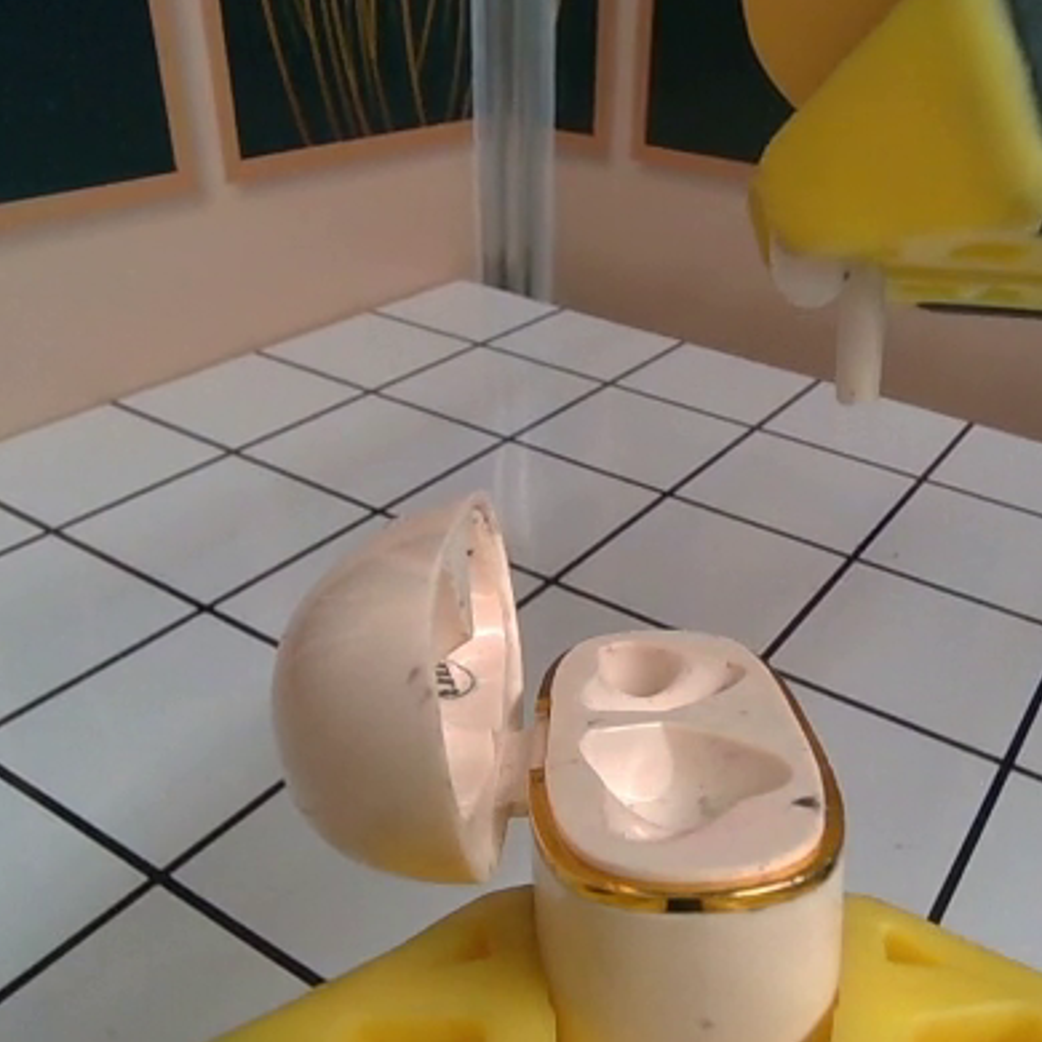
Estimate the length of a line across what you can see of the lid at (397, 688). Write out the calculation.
Real span ≈ 2.7 cm
Opposite edges: (386, 531), (410, 875)
Span in pixels = √((410 − 386)² + (875 − 531)²) = 345 px
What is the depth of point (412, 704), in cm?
7.1
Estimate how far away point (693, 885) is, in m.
0.065
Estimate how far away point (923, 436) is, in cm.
61.5
